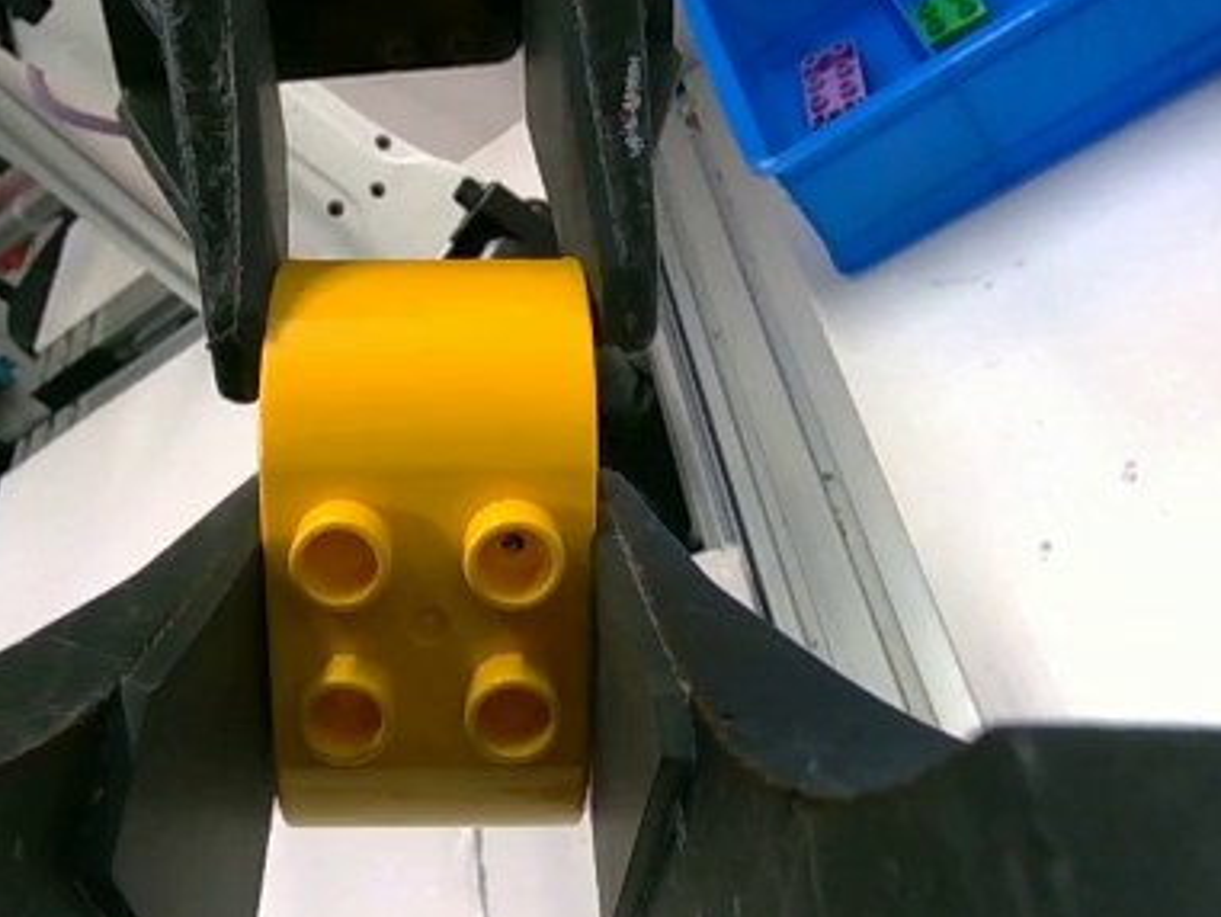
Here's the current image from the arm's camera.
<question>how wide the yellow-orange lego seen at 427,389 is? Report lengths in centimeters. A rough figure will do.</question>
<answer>About 3cm across.</answer>
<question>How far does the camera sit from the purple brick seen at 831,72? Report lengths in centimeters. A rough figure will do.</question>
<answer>Maybe 66cm.</answer>
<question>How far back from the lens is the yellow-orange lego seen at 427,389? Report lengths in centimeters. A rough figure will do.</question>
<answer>Somewhere near 12cm.</answer>
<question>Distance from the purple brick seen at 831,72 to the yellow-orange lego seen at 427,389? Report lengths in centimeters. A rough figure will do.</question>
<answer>Best guess: 59cm.</answer>
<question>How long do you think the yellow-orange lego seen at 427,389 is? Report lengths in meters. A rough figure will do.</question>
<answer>That's around 0.06m.</answer>
